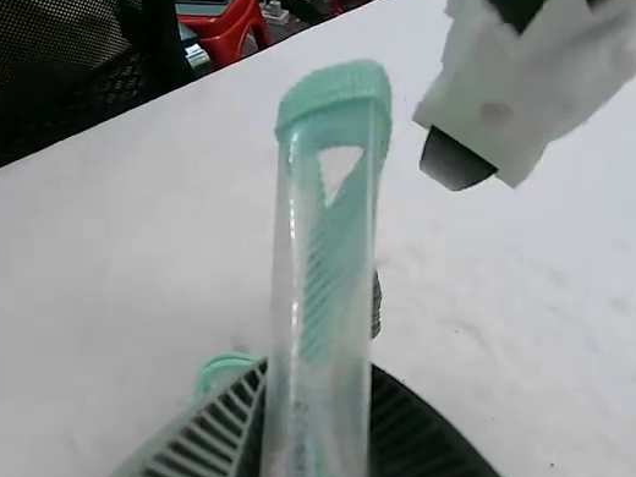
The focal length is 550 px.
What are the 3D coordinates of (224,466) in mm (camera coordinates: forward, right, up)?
(92, -16, -38)

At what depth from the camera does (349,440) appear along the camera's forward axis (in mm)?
108

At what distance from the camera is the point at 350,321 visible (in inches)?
4.47

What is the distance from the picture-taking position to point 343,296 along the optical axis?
11.5cm

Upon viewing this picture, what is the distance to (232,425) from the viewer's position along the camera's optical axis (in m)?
0.102

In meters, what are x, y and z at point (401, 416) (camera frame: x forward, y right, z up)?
(0.107, 0.016, -0.034)

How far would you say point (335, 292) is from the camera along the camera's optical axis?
0.115 meters

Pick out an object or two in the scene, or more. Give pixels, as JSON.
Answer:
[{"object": "clear pouch", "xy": [324, 272]}]

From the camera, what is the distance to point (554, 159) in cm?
33.9

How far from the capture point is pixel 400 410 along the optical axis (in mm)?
109

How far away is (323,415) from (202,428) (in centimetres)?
2.4

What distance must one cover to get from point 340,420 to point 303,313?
23 millimetres

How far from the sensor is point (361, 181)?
119 millimetres
